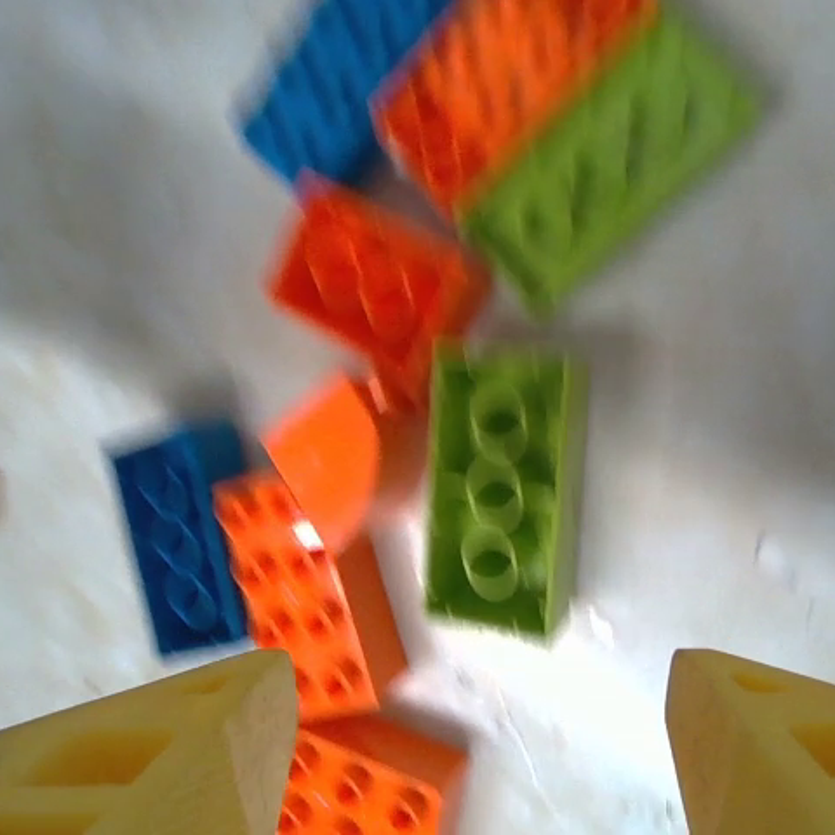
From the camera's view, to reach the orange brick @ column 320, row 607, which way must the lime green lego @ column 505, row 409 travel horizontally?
left
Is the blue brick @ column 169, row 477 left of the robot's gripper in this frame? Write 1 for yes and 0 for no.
1
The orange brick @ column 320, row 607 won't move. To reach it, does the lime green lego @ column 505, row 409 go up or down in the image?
down
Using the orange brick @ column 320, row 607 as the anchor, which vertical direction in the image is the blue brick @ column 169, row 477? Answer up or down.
up
